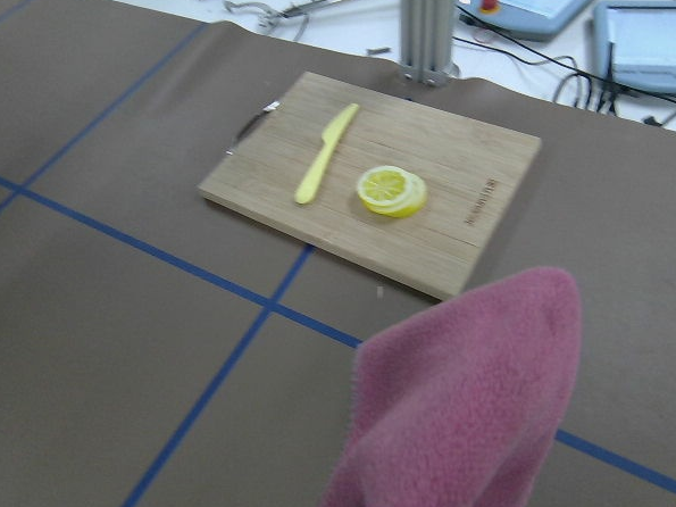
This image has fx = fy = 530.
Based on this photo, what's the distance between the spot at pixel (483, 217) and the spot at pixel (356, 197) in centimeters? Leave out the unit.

14.0

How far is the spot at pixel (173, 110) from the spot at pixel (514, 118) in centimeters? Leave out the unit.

46.1

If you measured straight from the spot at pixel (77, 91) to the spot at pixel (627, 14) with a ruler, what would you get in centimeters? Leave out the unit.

89.4

